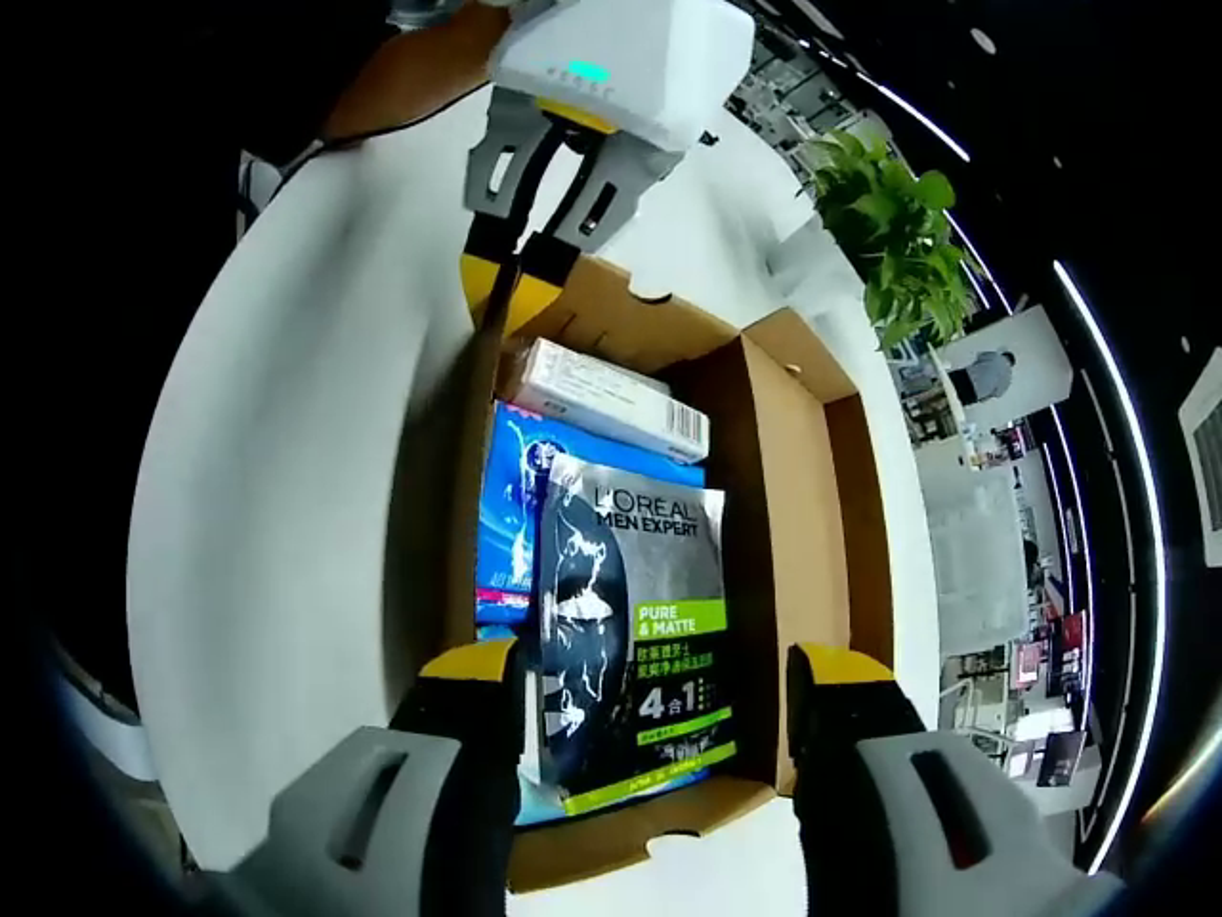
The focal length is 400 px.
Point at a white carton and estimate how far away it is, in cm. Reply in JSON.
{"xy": [611, 400], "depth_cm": 20.7}
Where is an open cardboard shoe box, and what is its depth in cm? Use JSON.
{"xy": [774, 478], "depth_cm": 23.3}
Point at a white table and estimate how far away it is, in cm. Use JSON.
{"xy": [306, 478], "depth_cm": 15.5}
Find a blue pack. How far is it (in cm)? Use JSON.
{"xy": [512, 526], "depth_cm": 16.2}
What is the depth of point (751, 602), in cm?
21.0
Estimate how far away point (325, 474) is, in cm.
16.3
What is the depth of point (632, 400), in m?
0.22
